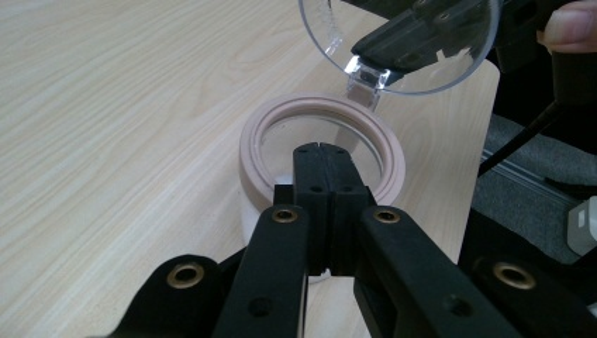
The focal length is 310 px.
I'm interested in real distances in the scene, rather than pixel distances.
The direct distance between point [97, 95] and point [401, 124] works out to 11 inches.
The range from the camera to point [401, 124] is 12 inches.
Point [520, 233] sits 41 inches from the camera.
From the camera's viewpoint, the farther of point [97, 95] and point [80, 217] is point [97, 95].
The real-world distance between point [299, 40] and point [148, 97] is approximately 7 inches.
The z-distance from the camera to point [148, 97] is 11 inches.
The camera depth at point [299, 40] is 14 inches.
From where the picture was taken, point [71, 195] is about 8 inches away.
